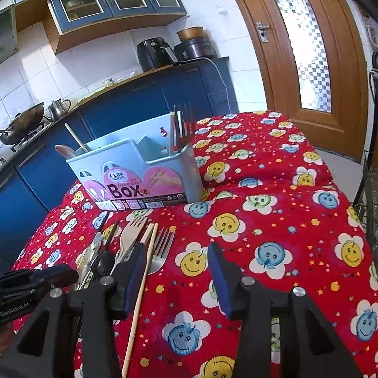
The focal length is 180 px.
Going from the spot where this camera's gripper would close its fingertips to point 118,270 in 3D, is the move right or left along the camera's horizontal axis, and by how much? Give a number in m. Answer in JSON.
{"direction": "left", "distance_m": 0.029}

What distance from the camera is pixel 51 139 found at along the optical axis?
1.897 ft

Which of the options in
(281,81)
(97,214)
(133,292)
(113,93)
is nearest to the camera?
(133,292)

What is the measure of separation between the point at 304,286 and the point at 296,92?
1.426m

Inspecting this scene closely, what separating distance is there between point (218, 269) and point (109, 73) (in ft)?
4.877

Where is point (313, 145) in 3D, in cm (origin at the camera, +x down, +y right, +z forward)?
(-37.0, 101.9, 117.5)

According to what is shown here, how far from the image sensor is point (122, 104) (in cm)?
77.1

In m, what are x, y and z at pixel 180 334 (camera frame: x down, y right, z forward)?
(0.116, -0.005, 0.108)

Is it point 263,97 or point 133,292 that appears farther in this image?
point 263,97

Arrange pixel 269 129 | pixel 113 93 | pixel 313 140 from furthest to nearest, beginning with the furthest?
pixel 313 140 > pixel 113 93 > pixel 269 129

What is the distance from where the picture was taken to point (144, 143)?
0.246 metres

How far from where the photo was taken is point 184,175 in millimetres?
217

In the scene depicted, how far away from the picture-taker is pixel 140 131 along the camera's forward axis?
0.806 feet

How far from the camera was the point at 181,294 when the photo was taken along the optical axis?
13.9 cm

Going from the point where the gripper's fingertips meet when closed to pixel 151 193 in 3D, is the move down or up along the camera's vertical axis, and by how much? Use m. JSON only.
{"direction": "up", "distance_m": 0.041}

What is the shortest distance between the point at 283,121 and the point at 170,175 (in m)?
0.319

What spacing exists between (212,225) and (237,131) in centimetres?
25.1

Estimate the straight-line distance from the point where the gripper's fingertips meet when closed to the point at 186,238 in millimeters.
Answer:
63

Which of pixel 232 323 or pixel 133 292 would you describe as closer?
pixel 133 292

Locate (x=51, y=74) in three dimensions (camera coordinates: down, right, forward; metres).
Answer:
(-0.825, -0.913, 0.760)

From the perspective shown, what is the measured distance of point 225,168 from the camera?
0.267 meters

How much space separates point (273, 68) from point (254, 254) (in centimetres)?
143.9

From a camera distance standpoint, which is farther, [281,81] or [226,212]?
[281,81]

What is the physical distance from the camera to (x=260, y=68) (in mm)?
1087

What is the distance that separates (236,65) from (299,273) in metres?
1.578

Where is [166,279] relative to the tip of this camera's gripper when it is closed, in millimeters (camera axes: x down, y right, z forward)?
(41, -13, 29)

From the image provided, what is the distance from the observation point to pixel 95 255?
20.1 cm
